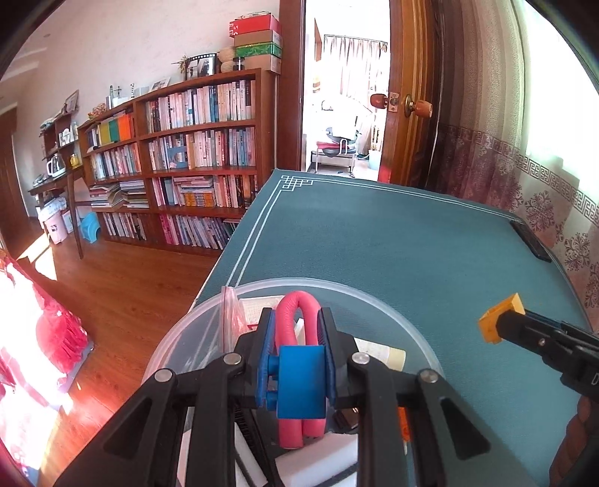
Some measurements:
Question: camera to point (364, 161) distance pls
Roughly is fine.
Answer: About 3.26 m from the camera.

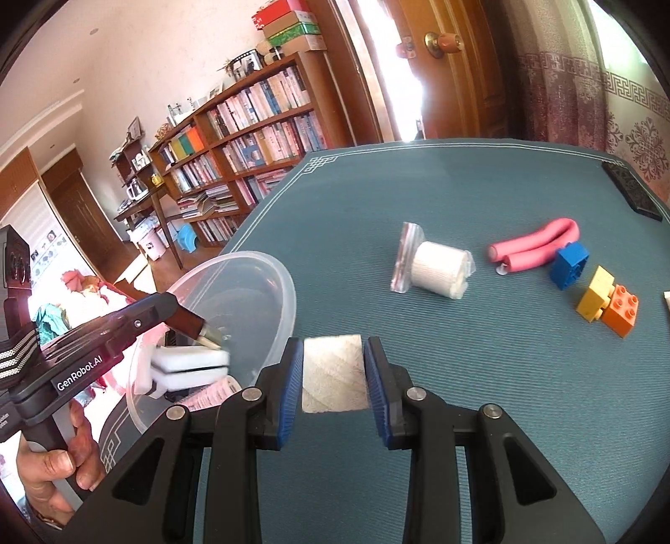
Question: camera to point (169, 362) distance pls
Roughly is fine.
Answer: About 0.17 m from the camera.

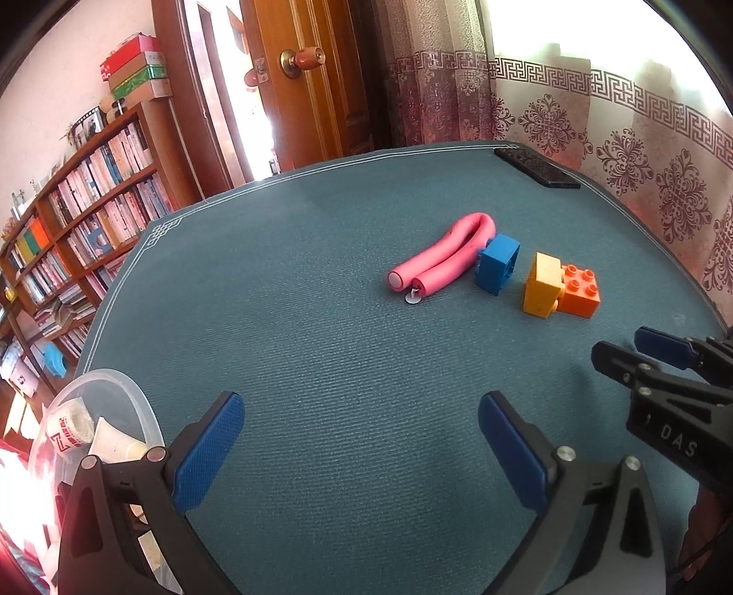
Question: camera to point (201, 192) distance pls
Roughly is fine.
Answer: About 1.03 m from the camera.

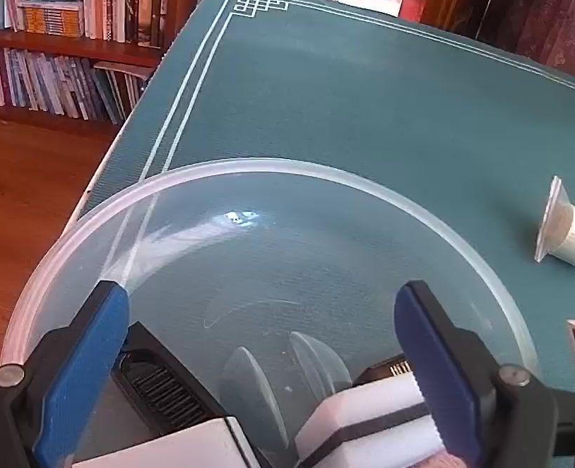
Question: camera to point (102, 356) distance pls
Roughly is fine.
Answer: About 0.10 m from the camera.

